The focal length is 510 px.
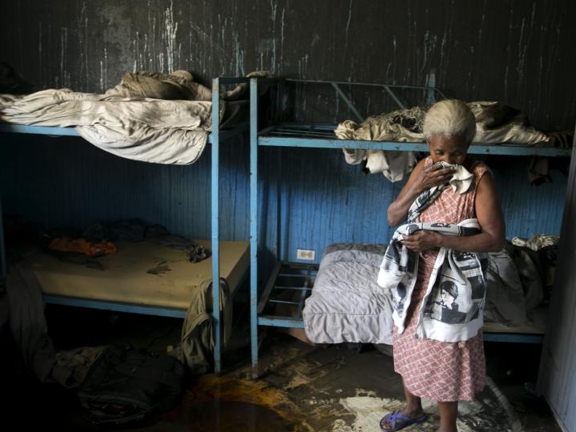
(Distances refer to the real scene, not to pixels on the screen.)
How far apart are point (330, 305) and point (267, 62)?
2038mm

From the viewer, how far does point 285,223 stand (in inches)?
173

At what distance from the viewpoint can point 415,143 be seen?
116 inches

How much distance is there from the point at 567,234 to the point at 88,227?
3648 mm

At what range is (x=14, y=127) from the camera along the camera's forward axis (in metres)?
3.37

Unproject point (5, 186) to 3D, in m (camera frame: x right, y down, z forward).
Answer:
(-2.54, -0.27, 4.68)

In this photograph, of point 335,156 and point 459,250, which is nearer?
point 459,250

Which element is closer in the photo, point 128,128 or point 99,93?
point 128,128

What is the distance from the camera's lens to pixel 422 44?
3.92 metres

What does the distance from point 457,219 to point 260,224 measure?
2.32 m

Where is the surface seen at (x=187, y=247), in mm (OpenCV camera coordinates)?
(-827, 254, 4252)

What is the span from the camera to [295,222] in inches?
172

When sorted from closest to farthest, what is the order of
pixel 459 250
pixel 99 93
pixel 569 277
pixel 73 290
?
pixel 459 250, pixel 569 277, pixel 73 290, pixel 99 93

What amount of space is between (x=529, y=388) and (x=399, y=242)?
64.7 inches

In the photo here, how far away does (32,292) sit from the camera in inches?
143

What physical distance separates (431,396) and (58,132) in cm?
270

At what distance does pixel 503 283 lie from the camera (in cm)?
315

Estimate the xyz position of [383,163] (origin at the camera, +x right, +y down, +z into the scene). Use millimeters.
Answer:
(594, -327, 3143)

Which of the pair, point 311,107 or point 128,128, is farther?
point 311,107

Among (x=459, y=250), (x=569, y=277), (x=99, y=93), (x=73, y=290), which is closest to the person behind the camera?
(x=459, y=250)

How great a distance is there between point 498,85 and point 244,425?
307cm

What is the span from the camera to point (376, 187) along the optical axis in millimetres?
4200

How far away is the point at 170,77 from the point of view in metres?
3.89
